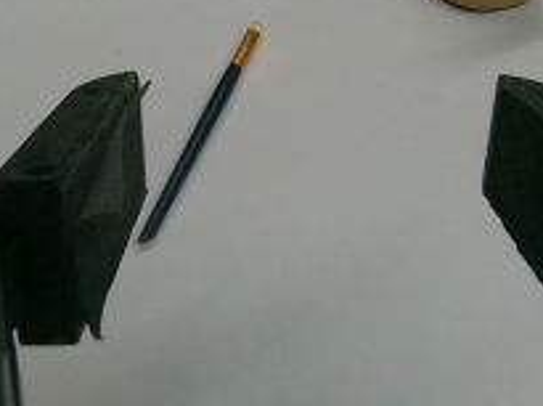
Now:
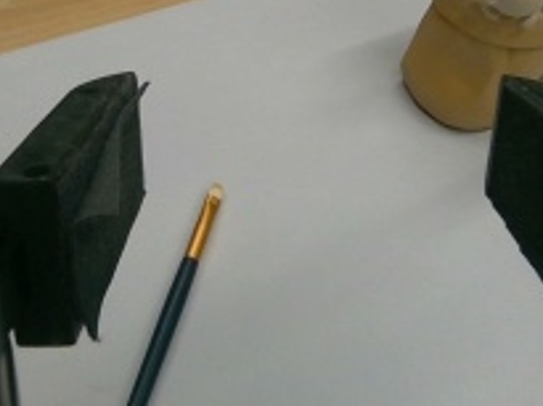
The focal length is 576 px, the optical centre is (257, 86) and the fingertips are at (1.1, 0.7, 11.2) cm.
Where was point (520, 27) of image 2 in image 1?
out of view
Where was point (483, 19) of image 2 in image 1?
out of view
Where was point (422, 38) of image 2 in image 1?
out of view
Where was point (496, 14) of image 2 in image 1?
out of view
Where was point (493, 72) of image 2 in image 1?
out of view
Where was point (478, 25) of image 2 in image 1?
out of view
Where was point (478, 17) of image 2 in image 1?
out of view
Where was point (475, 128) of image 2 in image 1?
[485, 8]
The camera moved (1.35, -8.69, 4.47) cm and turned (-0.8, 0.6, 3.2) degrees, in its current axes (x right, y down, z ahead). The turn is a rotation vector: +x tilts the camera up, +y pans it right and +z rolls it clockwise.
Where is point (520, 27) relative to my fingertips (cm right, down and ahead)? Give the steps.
Match in image 1: out of view, so can't triangulate
Estimated depth ≈ 27.8 cm
Right of the camera = (x − centre x) × depth / focal length = (520 − 257) × 27.8 / 576 = 12.7 cm
Down from the camera = (y − centre y) × depth / focal length = (27 − 86) × 27.8 / 576 = -2.8 cm
Offset = (right, down, depth) − fingertips = (12.7, -2.8, 27.8) − (1.1, 0.7, 11.2) = (11.6, -3.5, 16.6) cm
Between the fingers? no
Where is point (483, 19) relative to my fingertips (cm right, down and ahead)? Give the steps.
Match in image 1: out of view, so can't triangulate
Estimated depth ≈ 28.4 cm
Right of the camera = (x − centre x) × depth / focal length = (483 − 257) × 28.4 / 576 = 11.1 cm
Down from the camera = (y − centre y) × depth / focal length = (19 − 86) × 28.4 / 576 = -3.3 cm
Offset = (right, down, depth) − fingertips = (11.1, -3.3, 28.4) − (1.1, 0.7, 11.2) = (10.0, -4.0, 17.2) cm
Between the fingers? no
